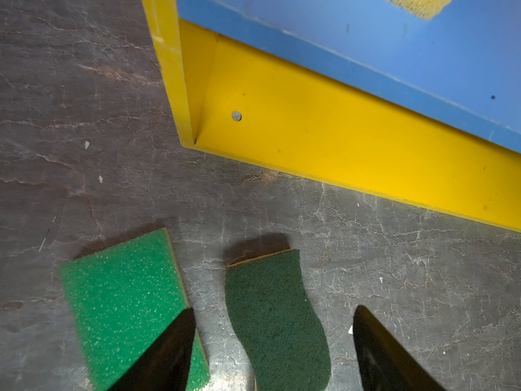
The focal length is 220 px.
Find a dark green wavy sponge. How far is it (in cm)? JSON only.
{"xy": [275, 311], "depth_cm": 18.2}
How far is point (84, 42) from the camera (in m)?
0.192
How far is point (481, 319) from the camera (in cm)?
27.6
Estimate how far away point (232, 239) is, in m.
0.204
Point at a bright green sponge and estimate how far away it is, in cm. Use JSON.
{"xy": [122, 290], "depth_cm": 15.8}
